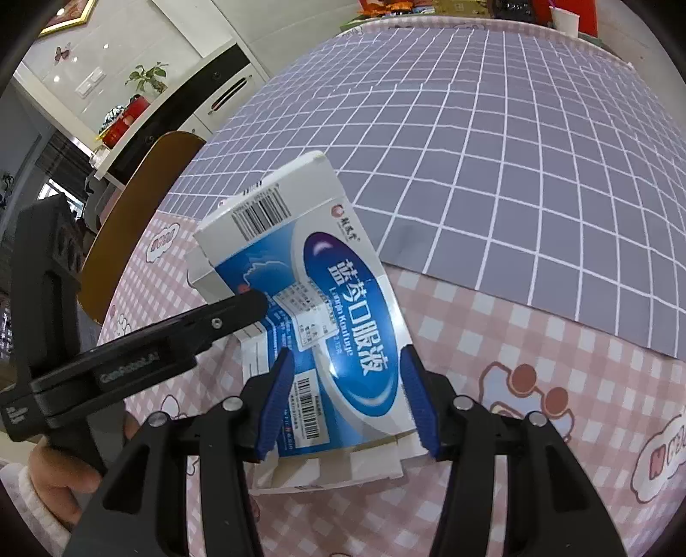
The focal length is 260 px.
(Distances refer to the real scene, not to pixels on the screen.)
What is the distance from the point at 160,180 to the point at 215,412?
56.1 centimetres

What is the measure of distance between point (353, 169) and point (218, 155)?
280 mm

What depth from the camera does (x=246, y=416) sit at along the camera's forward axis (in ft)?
0.242

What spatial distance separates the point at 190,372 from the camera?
200 mm

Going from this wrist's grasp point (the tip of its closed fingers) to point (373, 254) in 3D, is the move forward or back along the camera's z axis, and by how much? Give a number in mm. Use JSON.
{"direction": "forward", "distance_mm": 33}

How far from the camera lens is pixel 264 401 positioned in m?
0.082

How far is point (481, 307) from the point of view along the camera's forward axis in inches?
5.34

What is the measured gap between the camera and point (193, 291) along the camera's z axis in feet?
0.782

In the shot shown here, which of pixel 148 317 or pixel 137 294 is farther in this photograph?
pixel 137 294

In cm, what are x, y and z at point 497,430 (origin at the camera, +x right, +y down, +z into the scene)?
(4.9, 4.7, 6.6)

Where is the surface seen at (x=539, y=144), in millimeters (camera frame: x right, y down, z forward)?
(166, -123, 156)

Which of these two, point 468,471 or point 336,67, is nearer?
point 468,471

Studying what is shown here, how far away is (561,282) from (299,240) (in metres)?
0.162

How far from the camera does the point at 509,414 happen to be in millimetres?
108

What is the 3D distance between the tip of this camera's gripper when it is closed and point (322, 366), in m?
0.031

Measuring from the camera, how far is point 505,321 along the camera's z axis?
12.7 centimetres

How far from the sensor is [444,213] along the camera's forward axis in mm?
167

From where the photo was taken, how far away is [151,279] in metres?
0.292

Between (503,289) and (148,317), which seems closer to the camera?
(503,289)

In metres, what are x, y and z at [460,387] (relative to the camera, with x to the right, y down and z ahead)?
(0.061, 0.054, 0.124)

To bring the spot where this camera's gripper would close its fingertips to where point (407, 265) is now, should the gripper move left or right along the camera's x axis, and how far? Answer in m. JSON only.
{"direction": "right", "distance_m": 0.037}

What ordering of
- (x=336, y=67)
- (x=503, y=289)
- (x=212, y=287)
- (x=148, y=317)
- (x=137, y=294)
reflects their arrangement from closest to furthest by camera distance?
(x=503, y=289) < (x=212, y=287) < (x=148, y=317) < (x=137, y=294) < (x=336, y=67)

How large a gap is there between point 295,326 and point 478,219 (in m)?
0.141

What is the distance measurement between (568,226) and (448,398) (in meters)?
0.146

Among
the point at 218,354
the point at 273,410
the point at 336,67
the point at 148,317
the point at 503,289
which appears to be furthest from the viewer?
the point at 336,67

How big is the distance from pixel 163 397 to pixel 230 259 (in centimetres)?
18.1

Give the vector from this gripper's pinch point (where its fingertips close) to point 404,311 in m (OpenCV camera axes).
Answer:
(0.033, -0.022, 0.023)
